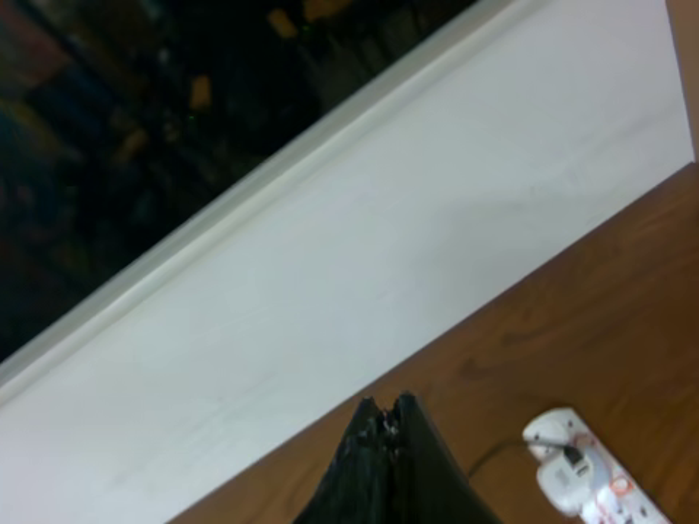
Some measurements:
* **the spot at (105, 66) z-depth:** 142.8 cm
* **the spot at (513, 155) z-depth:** 59.0 cm
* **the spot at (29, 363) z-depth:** 57.6 cm
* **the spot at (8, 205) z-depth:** 141.2 cm
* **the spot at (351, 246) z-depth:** 60.0 cm
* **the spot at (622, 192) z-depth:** 67.2 cm
